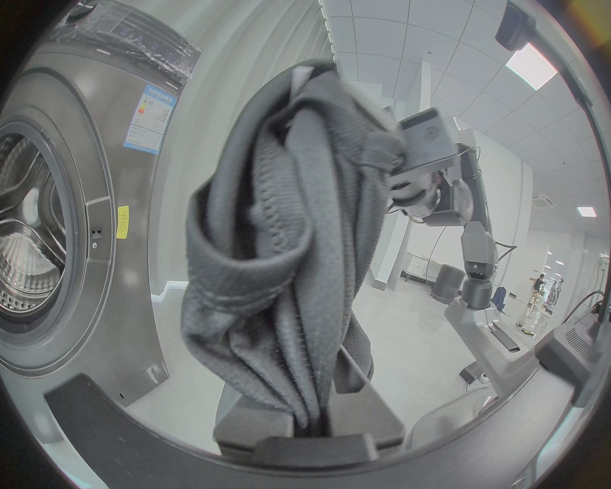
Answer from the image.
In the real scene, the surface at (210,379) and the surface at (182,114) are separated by 100.3 cm, point to point.
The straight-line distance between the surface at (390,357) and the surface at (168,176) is 133.3 cm.
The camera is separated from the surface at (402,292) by 170.8 cm.
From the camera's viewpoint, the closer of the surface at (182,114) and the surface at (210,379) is the surface at (210,379).
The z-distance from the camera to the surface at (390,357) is 67.9 cm.
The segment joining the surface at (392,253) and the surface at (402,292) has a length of 52.9 cm.
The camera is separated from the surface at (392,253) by 158.2 cm.
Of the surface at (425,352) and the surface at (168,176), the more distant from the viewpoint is the surface at (425,352).
